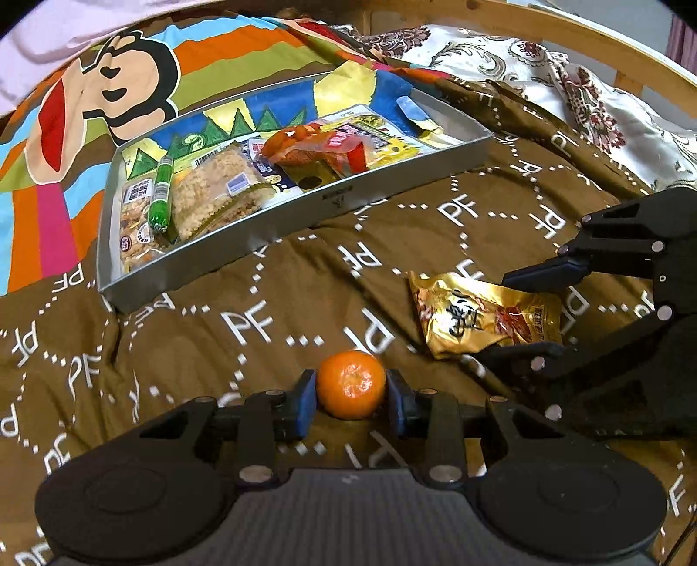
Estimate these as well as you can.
the small orange mandarin located at 350,385 depth (from camera)	14.3 centimeters
camera-to-floral quilt located at 566,73 distance	26.3 centimeters
depth to the shallow grey tray located at 330,204	22.6 centimeters
depth at the spot at 286,207	20.9 centimeters
the rice-crisp packet located at 217,191 to the spot at 205,485 dist	21.5 centimeters
